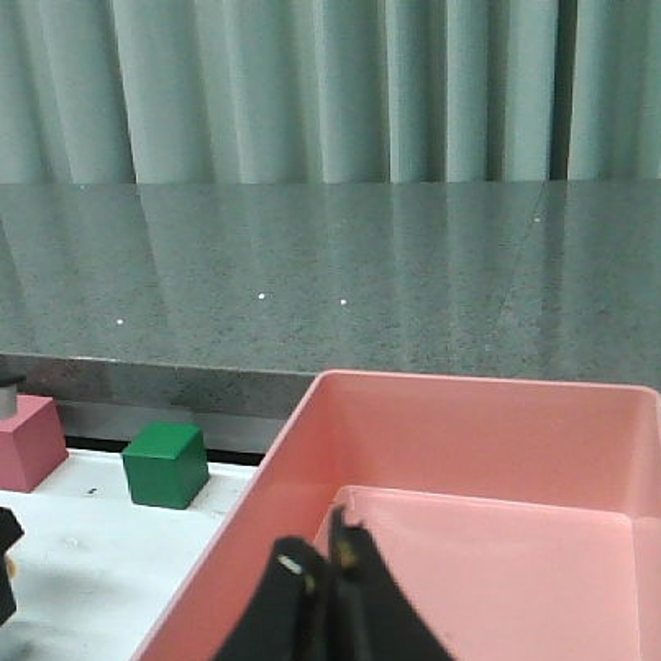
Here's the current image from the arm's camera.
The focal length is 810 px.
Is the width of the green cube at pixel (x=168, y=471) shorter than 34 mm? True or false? False.
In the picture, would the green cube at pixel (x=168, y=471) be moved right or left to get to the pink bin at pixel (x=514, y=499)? Right.
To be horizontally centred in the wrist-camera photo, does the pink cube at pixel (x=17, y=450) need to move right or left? Right.
